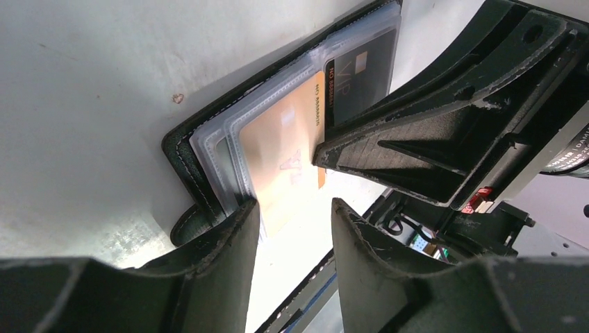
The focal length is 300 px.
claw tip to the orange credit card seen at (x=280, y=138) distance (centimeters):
3.3
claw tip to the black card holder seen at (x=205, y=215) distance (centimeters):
4.2
